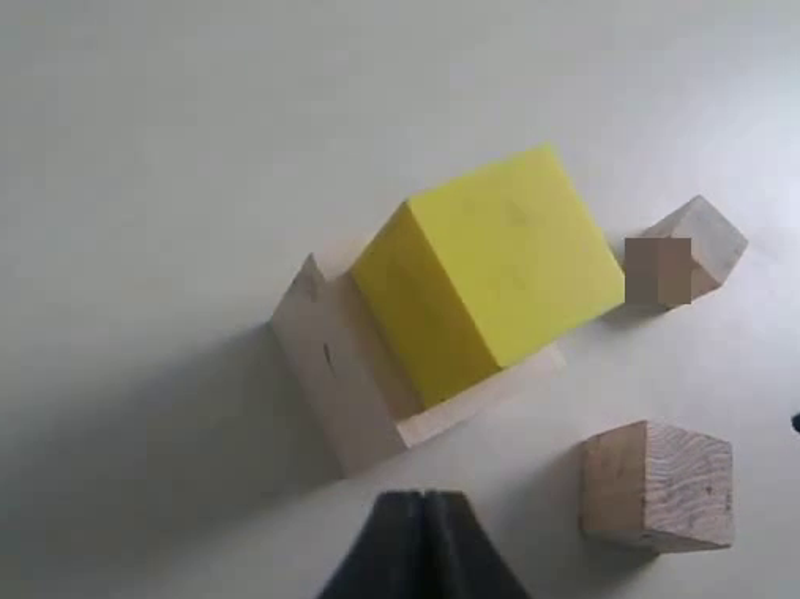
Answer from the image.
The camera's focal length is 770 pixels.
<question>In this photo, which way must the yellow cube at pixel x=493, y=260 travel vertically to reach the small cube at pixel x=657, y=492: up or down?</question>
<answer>down</answer>
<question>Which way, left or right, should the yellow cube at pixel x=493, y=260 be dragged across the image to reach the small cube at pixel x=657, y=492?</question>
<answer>right</answer>
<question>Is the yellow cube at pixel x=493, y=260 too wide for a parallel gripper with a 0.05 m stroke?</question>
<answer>yep</answer>
